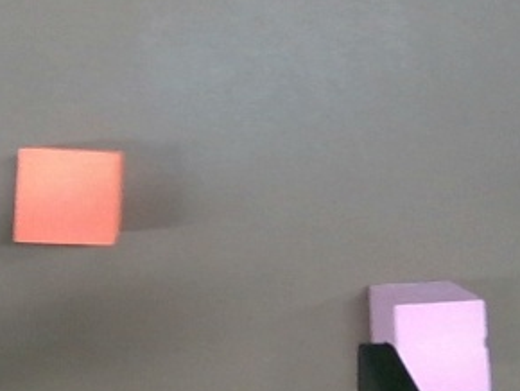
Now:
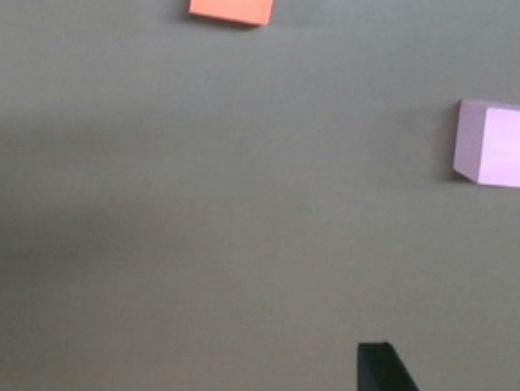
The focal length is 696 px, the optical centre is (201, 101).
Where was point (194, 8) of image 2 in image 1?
[19, 237]
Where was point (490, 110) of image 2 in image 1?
[401, 306]
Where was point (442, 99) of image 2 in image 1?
[345, 288]
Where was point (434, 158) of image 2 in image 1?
[350, 361]
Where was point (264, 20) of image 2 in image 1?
[110, 238]
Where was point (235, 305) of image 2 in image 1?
out of view
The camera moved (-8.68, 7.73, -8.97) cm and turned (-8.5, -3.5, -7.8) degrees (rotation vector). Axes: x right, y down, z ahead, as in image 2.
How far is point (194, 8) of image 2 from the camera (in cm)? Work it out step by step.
Same point in image 1: (19, 237)
Lens distortion: small
Corrected for the turn = (19, 237) rotated by (8.5, 3.5, 7.8) degrees = (57, 109)
Disparity in x = 57 - 194 = -137 px
Pixels from centre = 57 - 201 = -144 px
Depth = (focal length · move right - pixels from centre · move ahead) / disparity = (696 · (-8.68) - (-144) · (-8.97)) / (-137) = (-6041.28 - 1291.68) / (-137) = -7332.96 / (-137) = 53.5 cm
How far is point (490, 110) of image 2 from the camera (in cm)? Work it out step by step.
Same point in image 1: (401, 306)
Lens distortion: small
Corrected for the turn = (401, 306) rotated by (8.5, 3.5, 7.8) degrees = (417, 228)
Disparity in y = 228 - 110 = 118 px
Pixels from centre = 228 - 101 = 127 px
Depth = (focal length · move down - pixels from centre · move ahead) / disparity = (696 · 7.73 - 127 · (-8.97)) / 118 = (5380.08 - (-1139.19)) / 118 = 6519.27 / 118 = 55.2 cm
